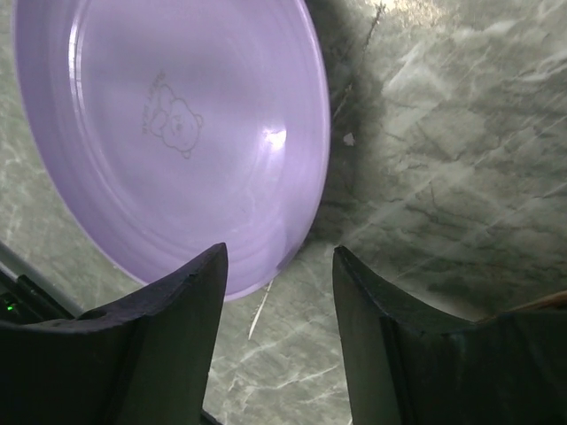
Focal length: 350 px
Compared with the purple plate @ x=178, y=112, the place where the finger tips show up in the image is lower.
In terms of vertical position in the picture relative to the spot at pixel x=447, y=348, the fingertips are further up.
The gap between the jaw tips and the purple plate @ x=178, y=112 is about 3.9 in.
